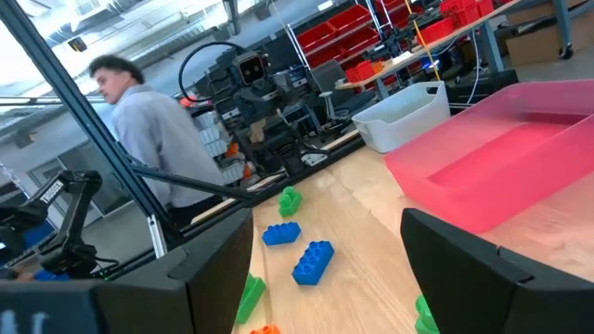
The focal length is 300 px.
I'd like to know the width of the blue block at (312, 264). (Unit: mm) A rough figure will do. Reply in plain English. I'd say 33 mm.
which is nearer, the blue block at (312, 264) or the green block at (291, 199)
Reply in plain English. The blue block sits closer.
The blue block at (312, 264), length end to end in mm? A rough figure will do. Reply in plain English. Around 65 mm, longest side.
